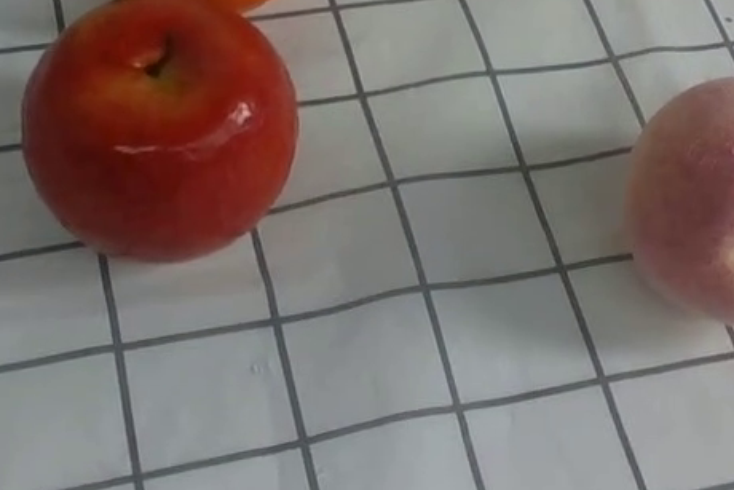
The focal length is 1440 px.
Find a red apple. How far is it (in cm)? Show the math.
Location: (161, 115)
Edges: (23, 128), (297, 128)
Size in pixels = 297 - 23 = 274 px
Actual size ≈ 7.7 cm
Distance from the camera = focal length · actual size / size in pixels = 1440 · 7.7 / 274 = 40.5 cm
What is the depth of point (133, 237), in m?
0.402
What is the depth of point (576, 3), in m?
0.540
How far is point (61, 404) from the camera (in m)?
0.407
